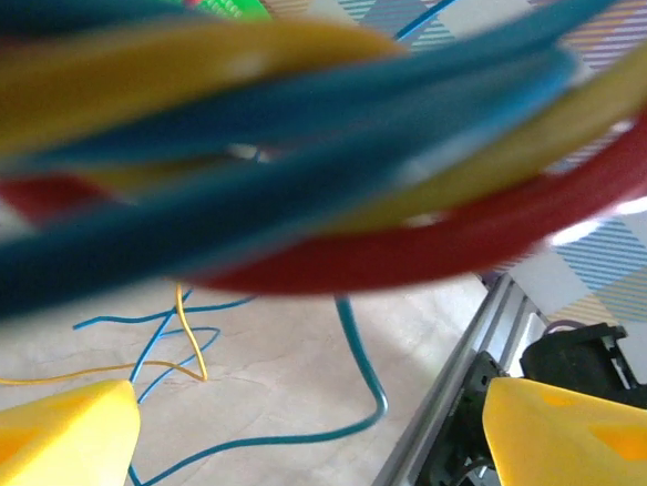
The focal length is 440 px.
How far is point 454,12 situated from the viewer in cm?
59.7

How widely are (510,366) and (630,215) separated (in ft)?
0.842

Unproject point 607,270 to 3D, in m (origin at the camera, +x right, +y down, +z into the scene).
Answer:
(0.388, 0.037, 0.604)

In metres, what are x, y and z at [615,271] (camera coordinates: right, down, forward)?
(0.395, 0.038, 0.599)

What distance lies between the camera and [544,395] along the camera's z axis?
0.082 meters

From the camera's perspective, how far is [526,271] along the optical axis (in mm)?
658

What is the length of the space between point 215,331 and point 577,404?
259 millimetres

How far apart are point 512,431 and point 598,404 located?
0.053 feet

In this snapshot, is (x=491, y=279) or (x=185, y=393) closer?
(x=185, y=393)

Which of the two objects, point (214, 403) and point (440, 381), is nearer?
point (214, 403)

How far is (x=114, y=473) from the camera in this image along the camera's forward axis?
3.30 inches

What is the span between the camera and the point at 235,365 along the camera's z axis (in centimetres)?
29.9

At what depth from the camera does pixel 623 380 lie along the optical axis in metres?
0.314

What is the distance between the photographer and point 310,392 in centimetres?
32.6

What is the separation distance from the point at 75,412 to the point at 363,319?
0.348 metres

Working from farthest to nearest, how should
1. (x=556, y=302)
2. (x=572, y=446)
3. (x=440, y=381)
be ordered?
(x=556, y=302), (x=440, y=381), (x=572, y=446)

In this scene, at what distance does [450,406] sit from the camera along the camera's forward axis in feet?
1.357

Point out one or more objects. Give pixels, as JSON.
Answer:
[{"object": "blue cable", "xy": [376, 391]}]
